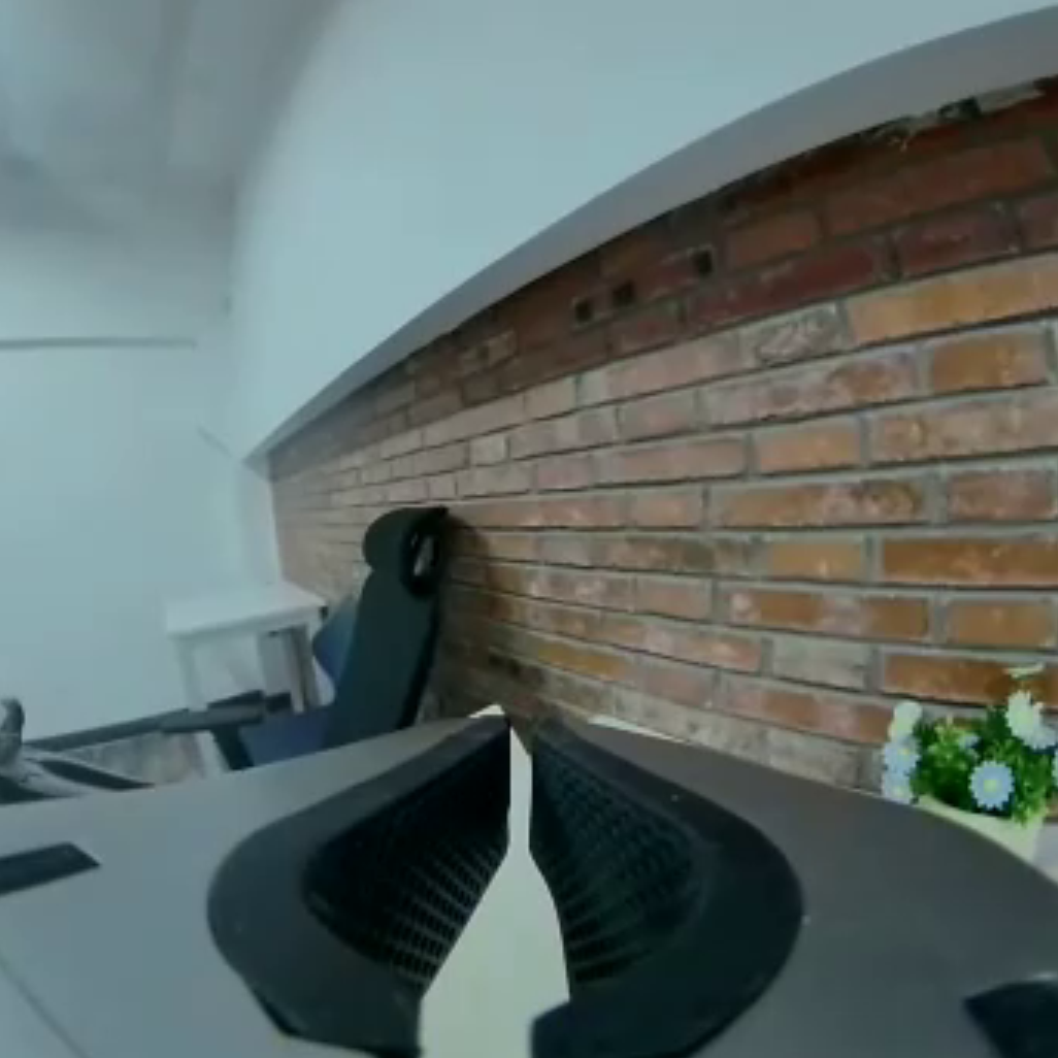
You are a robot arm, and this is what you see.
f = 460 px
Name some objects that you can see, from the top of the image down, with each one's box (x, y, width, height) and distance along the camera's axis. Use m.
1. black office chair: [210, 507, 242, 263]; 0.847 m
2. white side table: [164, 582, 161, 130]; 1.596 m

